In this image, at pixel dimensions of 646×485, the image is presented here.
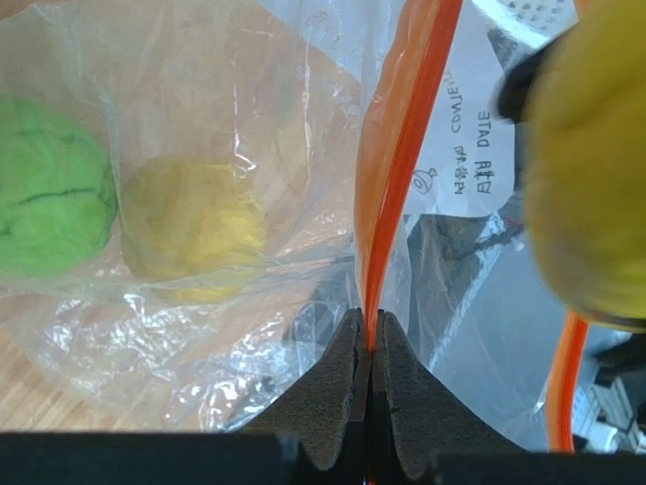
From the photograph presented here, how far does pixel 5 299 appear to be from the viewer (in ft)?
0.906

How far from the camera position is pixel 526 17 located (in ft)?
1.471

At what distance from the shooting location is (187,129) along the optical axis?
0.316 m

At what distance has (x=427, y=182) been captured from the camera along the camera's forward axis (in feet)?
1.540

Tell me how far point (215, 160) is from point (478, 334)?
340 mm

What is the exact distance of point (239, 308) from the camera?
1.187 feet

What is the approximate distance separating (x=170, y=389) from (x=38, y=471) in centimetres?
32.3

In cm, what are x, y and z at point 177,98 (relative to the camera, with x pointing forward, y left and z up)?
(31.1, 7.3, 7.3)

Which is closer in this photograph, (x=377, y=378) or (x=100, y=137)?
(x=377, y=378)

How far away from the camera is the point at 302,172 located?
1.226 feet

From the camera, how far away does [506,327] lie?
0.599 meters

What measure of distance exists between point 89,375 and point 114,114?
0.129 m

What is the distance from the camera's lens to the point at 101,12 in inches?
11.10

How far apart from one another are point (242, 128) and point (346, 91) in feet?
0.276

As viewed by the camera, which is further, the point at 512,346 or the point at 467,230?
the point at 512,346

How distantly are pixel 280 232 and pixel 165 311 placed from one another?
85 millimetres

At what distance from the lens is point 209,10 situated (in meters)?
0.316

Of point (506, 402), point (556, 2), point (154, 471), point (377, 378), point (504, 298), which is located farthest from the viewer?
point (506, 402)

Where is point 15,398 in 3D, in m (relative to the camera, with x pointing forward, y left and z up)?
(0.287, 0.142, -0.073)

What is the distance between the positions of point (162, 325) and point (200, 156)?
93mm

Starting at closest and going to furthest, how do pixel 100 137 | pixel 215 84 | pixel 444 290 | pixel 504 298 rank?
pixel 100 137 < pixel 215 84 < pixel 444 290 < pixel 504 298

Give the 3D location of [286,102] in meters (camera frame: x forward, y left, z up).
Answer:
(0.358, 0.021, 0.083)

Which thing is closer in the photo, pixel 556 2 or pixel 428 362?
pixel 556 2
